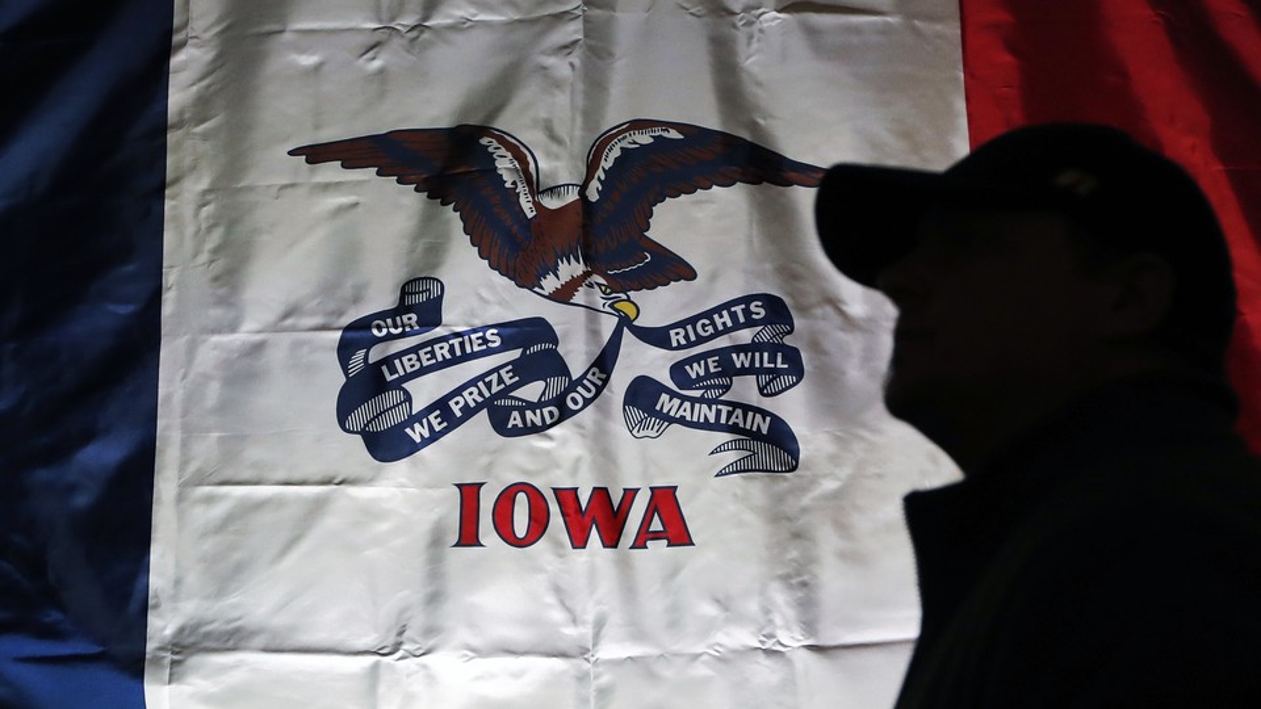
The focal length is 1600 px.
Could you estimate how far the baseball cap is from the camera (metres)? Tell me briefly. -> Around 1.054 m.
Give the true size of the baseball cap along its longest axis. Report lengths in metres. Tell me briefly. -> Probably 0.270 m.
